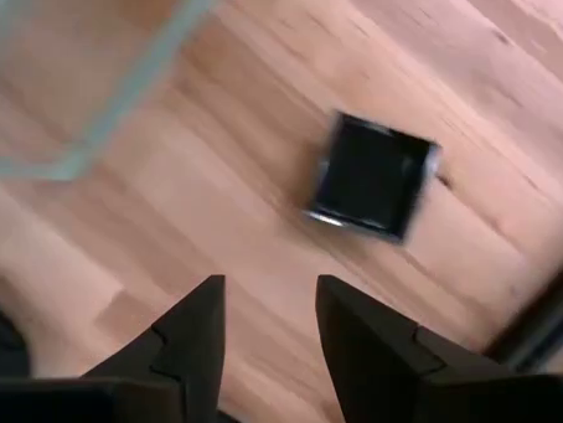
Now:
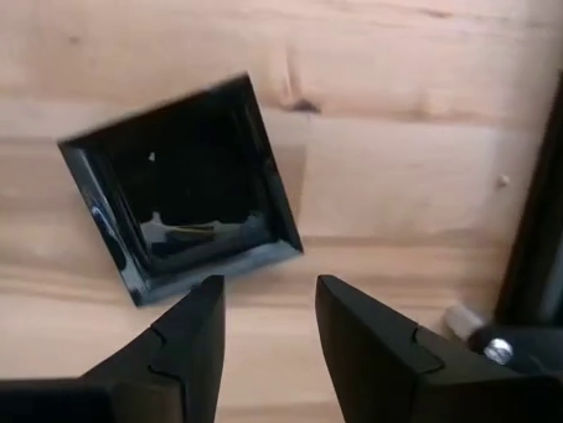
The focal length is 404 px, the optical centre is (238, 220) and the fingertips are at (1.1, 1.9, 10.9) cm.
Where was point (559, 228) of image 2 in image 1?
[530, 333]
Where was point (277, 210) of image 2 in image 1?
[402, 217]
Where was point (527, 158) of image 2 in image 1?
[533, 284]
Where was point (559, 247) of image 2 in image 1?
[525, 341]
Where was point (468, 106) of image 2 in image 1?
[520, 237]
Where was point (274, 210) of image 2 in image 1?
[401, 216]
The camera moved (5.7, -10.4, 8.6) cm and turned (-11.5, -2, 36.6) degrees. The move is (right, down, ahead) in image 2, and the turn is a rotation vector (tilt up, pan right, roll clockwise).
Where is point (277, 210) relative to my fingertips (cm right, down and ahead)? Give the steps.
In image 1: (402, 217)
Lens distortion: small
Corrected for the turn = (402, 217) rotated by (11.5, 2, -36.6) degrees = (363, 30)
Parallax in y = 30 - 210 = -180 px
Pixels from centre = 30 - 220 = -190 px
Depth = (focal length × move down - pixels from centre × move ahead) / parallax = (404 × (-10.4) - (-190) × 8.6) / (-180) = (-4201.6 - (-1634)) / (-180) = -2567.6 / (-180) = 14.3 cm
Right of the camera = (x - centre x) × depth / focal length = (277 - 238) × 14.3 / 404 = 1.4 cm
Down from the camera = (y - centre y) × depth / focal length = (210 - 220) × 14.3 / 404 = -0.4 cm
Offset = (right, down, depth) - fingertips = (1.4, -0.4, 14.3) - (1.1, 1.9, 10.9) = (0.3, -2.3, 3.4) cm
Between the fingers? no
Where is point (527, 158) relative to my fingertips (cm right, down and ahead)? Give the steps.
In image 1: (533, 284)
Lens distortion: small
Corrected for the turn = (533, 284) rotated by (11.5, 2, -36.6) degrees = (518, 4)
Parallax in y = 4 - 158 = -154 px
Pixels from centre = 4 - 220 = -216 px
Depth = (focal length × move down - pixels from centre × move ahead) / parallax = (404 × (-10.4) - (-216) × 8.6) / (-154) = (-4201.6 - (-1857.6)) / (-154) = -2344 / (-154) = 15.2 cm
Right of the camera = (x - centre x) × depth / focal length = (527 - 238) × 15.2 / 404 = 10.9 cm
Down from the camera = (y - centre y) × depth / focal length = (158 - 220) × 15.2 / 404 = -2.3 cm
Offset = (right, down, depth) - fingertips = (10.9, -2.3, 15.2) - (1.1, 1.9, 10.9) = (9.8, -4.2, 4.3) cm
Between the fingers? no
